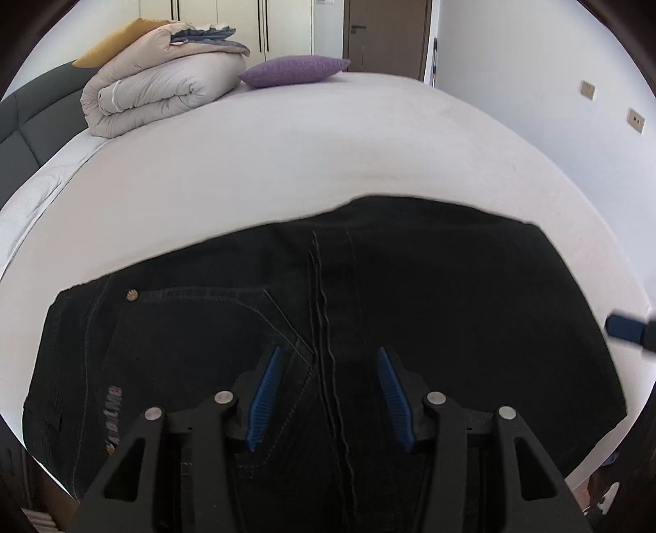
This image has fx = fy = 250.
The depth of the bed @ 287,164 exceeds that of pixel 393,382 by 0.221 m.
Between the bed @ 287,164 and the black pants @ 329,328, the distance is 0.252 m.
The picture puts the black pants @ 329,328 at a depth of 0.153 m.
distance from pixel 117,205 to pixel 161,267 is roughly 0.245 m
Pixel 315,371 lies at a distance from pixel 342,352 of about 0.019 m.
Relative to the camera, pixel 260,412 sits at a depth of 0.076 m.
